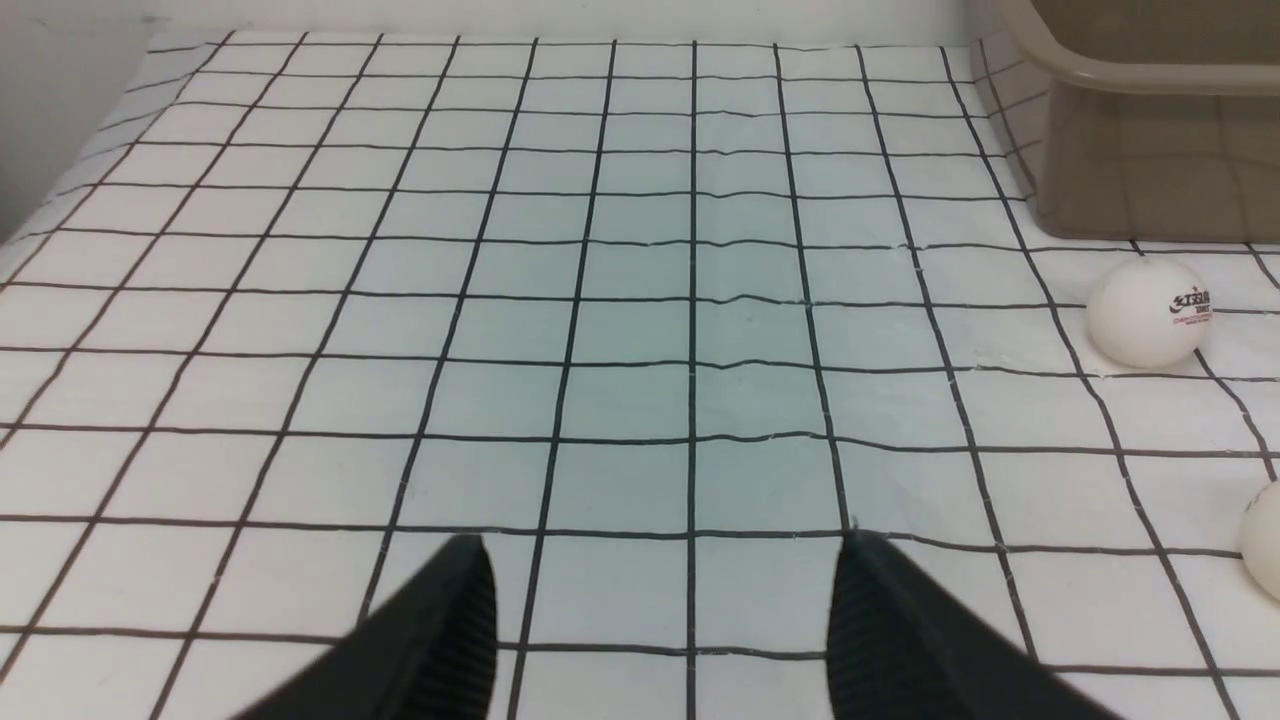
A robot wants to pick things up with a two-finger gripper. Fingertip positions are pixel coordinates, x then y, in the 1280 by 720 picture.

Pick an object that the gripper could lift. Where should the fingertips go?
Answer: [[1044, 303], [1234, 366]]

